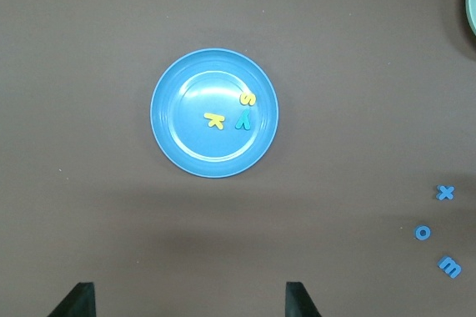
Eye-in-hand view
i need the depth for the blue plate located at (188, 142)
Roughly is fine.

Approximately 20 in

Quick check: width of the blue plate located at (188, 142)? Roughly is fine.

Approximately 8 in

